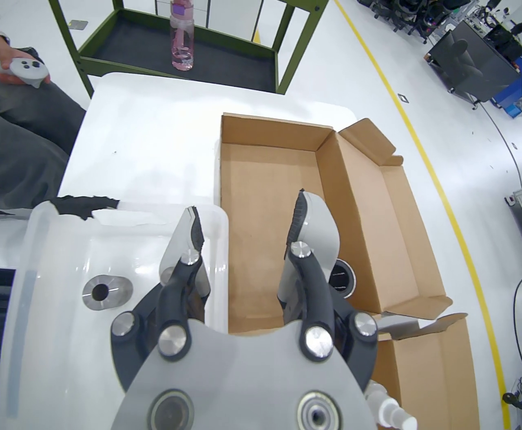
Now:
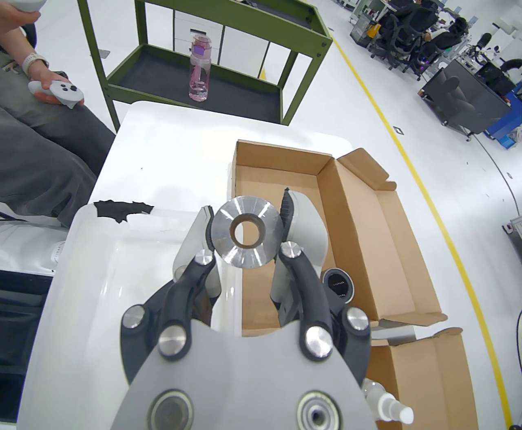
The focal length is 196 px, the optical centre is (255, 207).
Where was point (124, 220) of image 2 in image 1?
[90, 216]
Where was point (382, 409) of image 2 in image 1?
[383, 415]
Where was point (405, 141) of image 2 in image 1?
[409, 109]
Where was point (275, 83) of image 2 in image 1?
[270, 46]
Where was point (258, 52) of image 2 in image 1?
[251, 11]
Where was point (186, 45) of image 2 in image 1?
[169, 8]
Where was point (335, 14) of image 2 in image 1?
out of view
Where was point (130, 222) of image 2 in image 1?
[99, 217]
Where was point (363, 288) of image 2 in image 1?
[365, 278]
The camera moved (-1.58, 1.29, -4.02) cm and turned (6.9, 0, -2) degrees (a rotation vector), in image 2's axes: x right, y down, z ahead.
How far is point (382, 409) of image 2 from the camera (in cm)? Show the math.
In image 1: (383, 415)
Lens distortion: too large to triangulate
Depth by eye ≈ 17.6 cm
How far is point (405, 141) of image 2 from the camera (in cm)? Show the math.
In image 1: (409, 109)
Lens distortion: too large to triangulate
Depth by eye ≈ 199.0 cm
